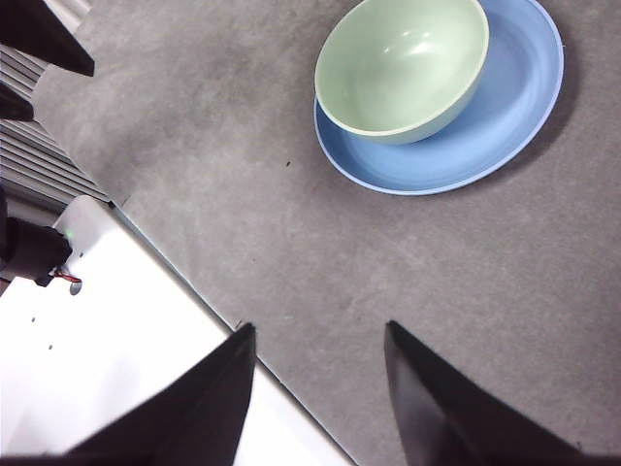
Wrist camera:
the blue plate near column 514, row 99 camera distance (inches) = 13.6
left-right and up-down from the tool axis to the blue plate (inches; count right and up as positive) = (6.1, 1.7)
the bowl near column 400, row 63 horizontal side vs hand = right
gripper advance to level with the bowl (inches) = 12.8
